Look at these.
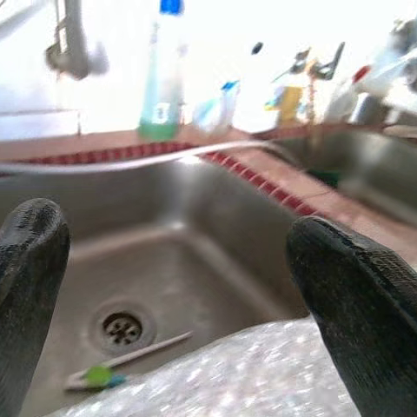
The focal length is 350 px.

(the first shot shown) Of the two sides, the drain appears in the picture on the left.
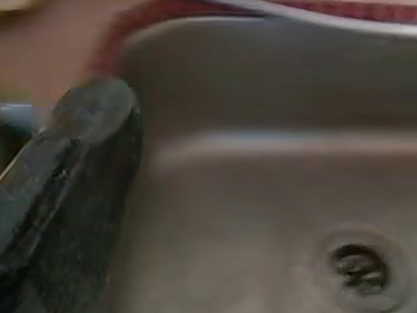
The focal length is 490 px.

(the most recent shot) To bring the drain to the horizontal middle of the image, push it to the left.
